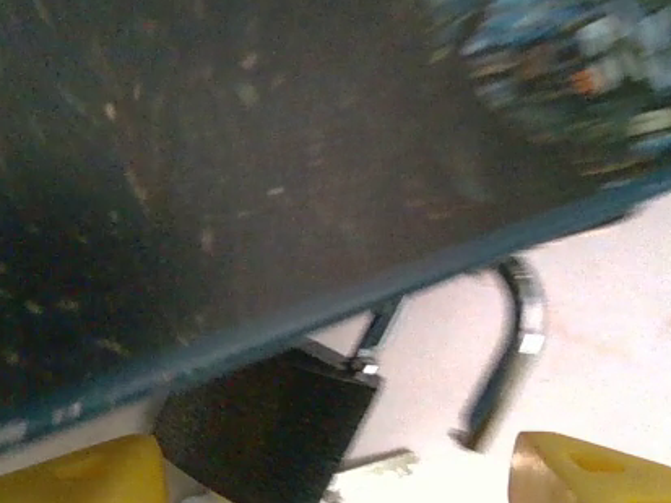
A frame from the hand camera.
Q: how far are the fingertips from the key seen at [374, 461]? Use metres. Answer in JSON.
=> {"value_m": 0.043}
